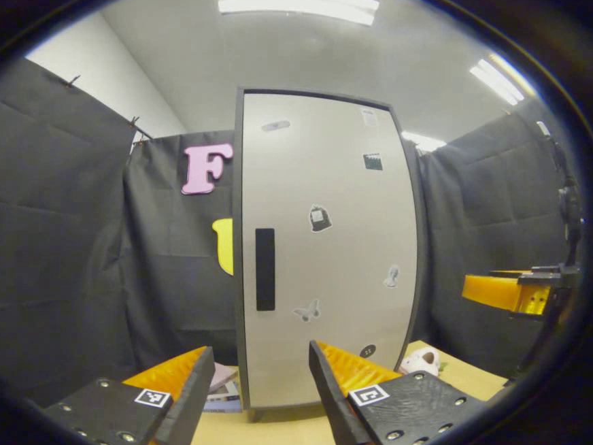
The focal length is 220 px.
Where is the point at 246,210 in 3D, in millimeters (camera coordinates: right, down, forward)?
(-90, -25, 387)

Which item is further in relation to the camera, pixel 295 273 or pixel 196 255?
pixel 196 255

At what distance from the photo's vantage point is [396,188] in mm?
463

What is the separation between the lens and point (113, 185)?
2.674 ft

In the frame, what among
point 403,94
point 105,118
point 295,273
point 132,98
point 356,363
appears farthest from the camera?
point 403,94

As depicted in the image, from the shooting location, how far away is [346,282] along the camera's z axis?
0.41 metres

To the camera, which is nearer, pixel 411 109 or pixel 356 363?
pixel 356 363

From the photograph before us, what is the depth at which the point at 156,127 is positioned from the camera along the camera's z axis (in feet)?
5.87

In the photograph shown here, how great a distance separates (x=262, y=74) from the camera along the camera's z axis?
1835 millimetres

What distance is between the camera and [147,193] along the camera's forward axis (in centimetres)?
93.4

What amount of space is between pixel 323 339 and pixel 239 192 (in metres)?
0.38

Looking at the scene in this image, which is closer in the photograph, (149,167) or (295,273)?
(295,273)

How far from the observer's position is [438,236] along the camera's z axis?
1.10 metres

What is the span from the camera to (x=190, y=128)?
269.1 cm

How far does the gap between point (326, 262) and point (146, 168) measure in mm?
1145

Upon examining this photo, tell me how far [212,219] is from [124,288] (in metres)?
0.60

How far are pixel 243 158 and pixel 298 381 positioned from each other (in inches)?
22.23

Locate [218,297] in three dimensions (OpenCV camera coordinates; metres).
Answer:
(-0.350, 0.393, 0.903)

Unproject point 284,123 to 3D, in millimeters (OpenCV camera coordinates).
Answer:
(-16, -243, 428)

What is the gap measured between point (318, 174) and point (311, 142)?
8.3 centimetres

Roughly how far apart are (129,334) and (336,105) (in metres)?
1.35

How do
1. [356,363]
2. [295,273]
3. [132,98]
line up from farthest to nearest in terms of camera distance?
[132,98]
[295,273]
[356,363]

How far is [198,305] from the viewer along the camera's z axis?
2.847 ft
